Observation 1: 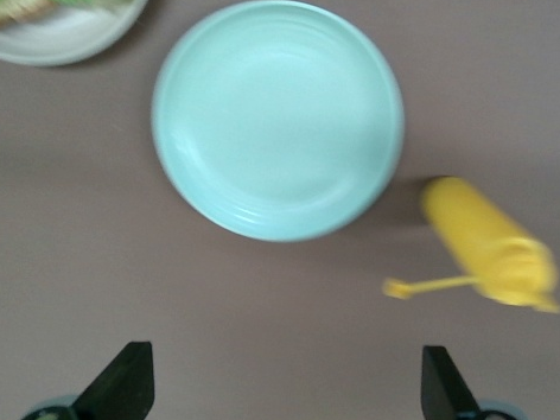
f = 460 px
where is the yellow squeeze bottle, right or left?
Right.
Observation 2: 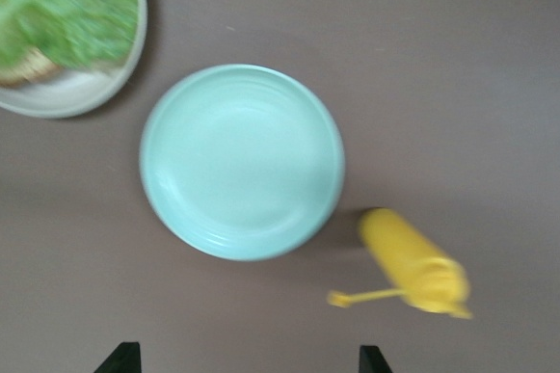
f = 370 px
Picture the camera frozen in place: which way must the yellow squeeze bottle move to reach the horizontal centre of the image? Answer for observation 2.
Left.
